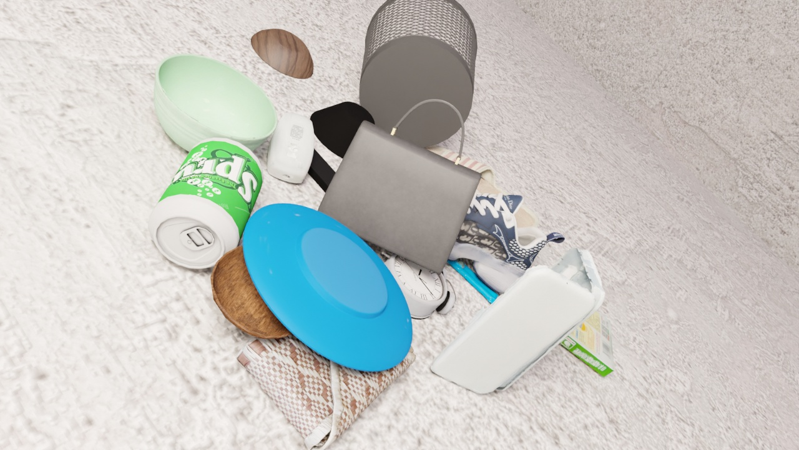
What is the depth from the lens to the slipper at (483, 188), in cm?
96.6
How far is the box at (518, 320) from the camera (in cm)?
69.0
